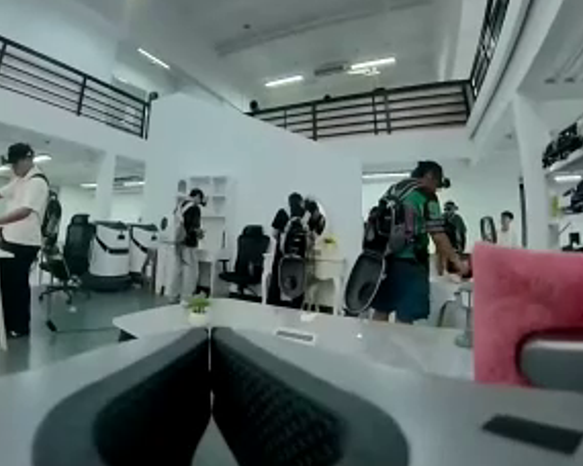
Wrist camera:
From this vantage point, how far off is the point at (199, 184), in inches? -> I'd say 187.1 inches.
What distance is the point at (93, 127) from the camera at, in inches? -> The depth is 161.5 inches.
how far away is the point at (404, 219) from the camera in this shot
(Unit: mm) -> It's about 2385 millimeters away.
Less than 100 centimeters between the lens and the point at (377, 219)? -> no
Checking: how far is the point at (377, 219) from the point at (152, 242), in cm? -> roughly 377.6 centimeters
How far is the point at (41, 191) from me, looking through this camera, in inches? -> Looks like 76.2 inches.
